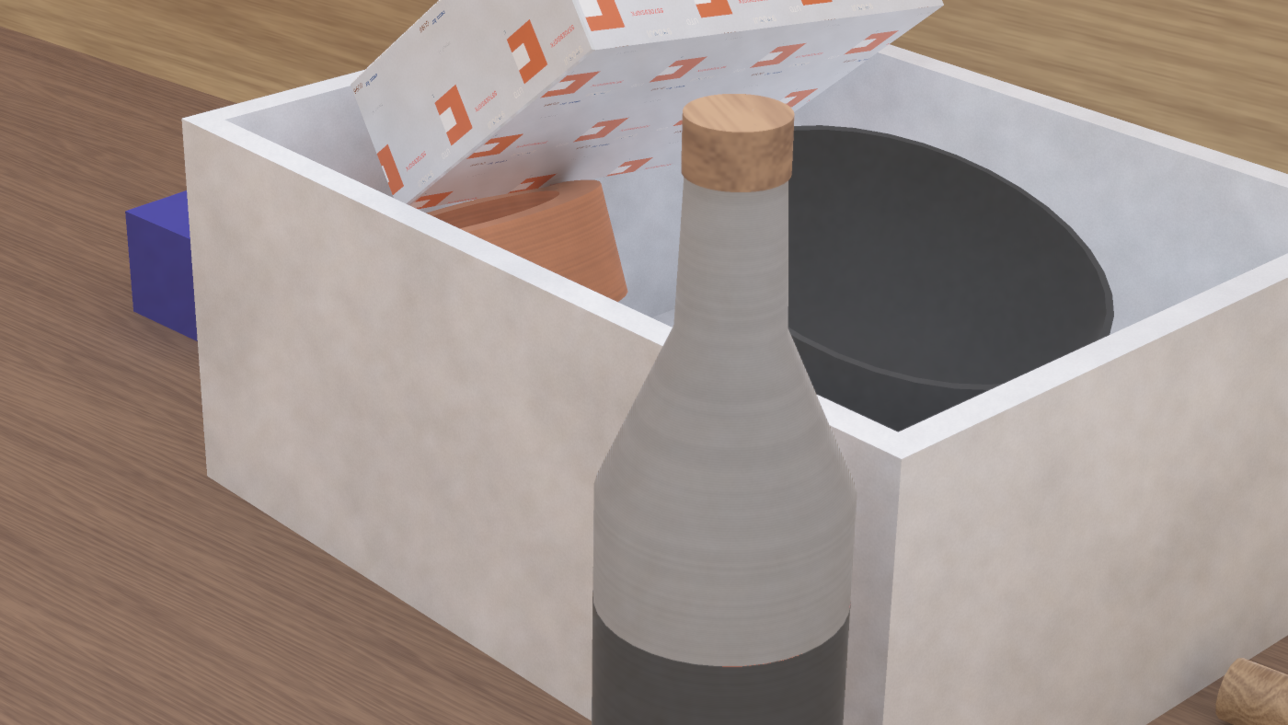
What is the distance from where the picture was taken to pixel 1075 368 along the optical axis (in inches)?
31.95

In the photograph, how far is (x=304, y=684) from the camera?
0.94 metres

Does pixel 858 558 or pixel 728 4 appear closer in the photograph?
pixel 858 558

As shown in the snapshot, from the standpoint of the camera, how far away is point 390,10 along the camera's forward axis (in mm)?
1497

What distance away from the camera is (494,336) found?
0.89 m

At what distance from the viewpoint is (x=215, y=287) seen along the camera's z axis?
1.03m

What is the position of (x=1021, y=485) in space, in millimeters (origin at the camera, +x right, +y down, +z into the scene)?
(125, 41, 805)

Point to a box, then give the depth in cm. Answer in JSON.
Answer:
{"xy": [592, 83], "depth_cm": 94.5}

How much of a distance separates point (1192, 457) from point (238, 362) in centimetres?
40.6

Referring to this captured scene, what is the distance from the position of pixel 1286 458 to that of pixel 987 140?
0.22 m

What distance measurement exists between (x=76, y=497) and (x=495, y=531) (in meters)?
0.24

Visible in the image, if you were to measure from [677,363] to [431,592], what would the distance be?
33.3 centimetres

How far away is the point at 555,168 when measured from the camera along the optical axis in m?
1.05

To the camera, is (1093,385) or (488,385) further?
(488,385)

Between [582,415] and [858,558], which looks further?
[582,415]

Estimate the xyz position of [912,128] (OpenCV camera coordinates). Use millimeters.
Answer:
(122, -107, 1103)

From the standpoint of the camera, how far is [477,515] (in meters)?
0.94

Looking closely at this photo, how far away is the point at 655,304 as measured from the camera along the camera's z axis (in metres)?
1.24
